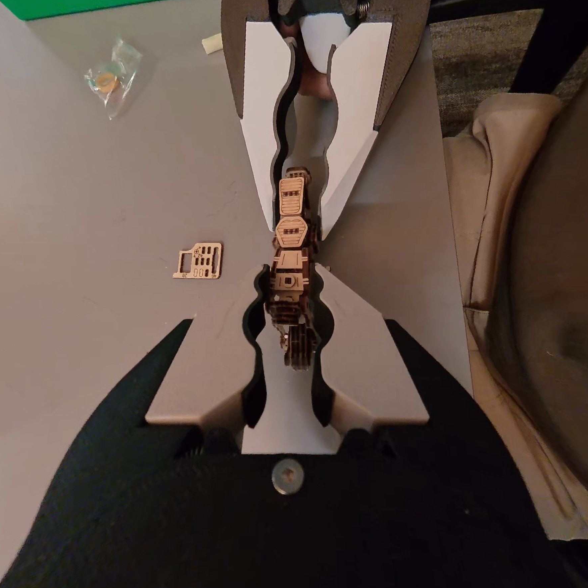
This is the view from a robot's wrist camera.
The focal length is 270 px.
The small plastic bag seen at (x=110, y=79) is at a depth of 25 centimeters.
From the viewpoint of this photo, the small wooden motorcycle model seen at (x=291, y=242) is 16 centimeters away.
Between the grey table seen at (x=75, y=197) and the spot at (x=521, y=311), the nearer to the camera turns out to be the spot at (x=521, y=311).
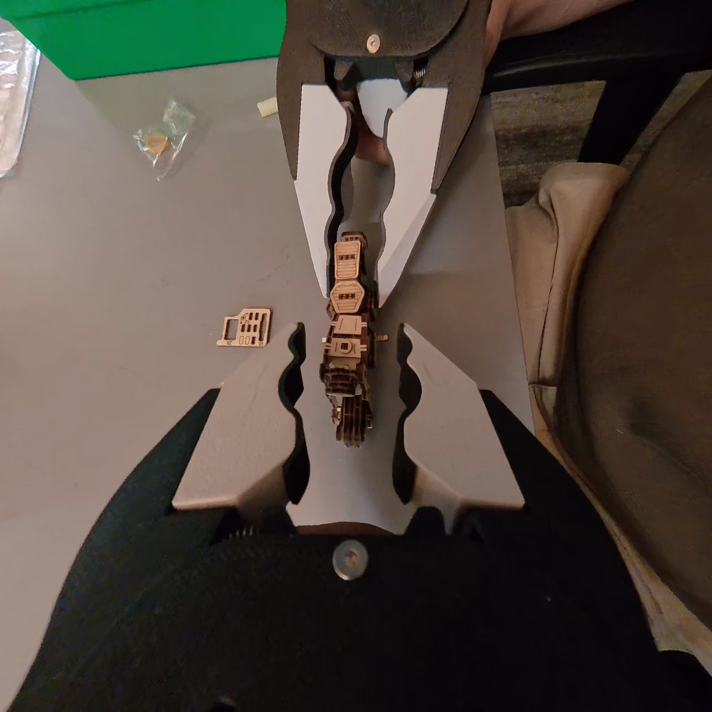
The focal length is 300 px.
The wooden model seen at (x=348, y=339) is at a depth of 15 centimeters.
From the viewpoint of this photo, the grey table seen at (x=115, y=269) is 24 centimeters away.
Between the spot at (x=381, y=72) and the spot at (x=226, y=249), the nearer to the camera turns out to be the spot at (x=381, y=72).
